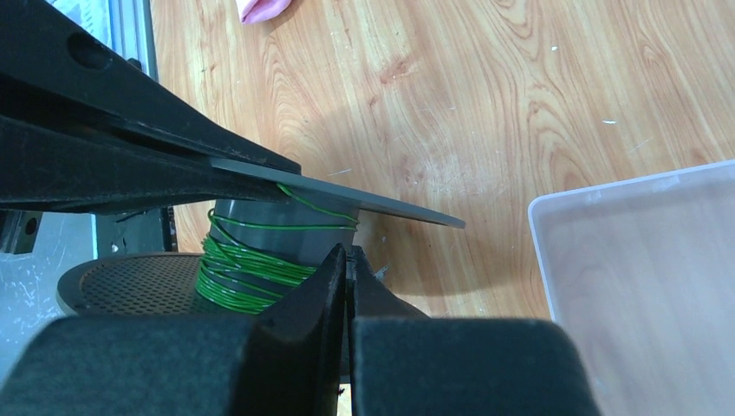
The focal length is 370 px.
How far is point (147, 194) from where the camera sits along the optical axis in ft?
0.349

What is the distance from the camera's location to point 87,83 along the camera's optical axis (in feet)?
0.293

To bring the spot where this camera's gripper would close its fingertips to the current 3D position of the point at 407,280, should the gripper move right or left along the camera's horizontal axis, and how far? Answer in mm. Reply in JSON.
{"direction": "right", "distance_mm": 40}

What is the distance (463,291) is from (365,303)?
0.650ft

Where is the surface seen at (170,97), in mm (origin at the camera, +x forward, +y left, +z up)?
(107, 56, 31)

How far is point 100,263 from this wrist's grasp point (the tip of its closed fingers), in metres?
0.139

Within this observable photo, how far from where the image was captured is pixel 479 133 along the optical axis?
276 millimetres

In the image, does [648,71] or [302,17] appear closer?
[648,71]

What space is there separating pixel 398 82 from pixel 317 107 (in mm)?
79

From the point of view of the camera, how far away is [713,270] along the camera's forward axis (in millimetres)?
209

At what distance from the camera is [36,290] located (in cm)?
51.5

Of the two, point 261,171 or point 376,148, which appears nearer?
point 261,171

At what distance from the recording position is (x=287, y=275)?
17.1 cm

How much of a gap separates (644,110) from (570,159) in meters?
0.050

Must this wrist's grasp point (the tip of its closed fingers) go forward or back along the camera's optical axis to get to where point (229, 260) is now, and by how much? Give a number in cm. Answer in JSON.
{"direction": "forward", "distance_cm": 2.2}

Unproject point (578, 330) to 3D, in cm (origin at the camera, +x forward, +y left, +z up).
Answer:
(23.5, -13.6, -7.9)

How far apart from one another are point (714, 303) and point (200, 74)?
482mm

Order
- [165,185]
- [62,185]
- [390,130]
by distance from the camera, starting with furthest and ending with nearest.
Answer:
[390,130] > [165,185] > [62,185]

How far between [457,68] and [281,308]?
0.843 ft

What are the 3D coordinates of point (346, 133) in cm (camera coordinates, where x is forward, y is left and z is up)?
(32.6, 1.6, 6.3)

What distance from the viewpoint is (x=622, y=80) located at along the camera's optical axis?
0.784 ft

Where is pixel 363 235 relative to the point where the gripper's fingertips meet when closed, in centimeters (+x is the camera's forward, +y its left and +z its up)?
(15.9, -0.5, -0.5)

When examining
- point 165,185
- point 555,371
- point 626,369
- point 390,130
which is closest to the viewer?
point 555,371

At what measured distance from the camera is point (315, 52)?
351mm

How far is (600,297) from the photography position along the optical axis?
231 mm

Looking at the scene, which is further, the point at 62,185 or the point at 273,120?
the point at 273,120

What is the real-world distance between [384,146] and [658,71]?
0.188 metres
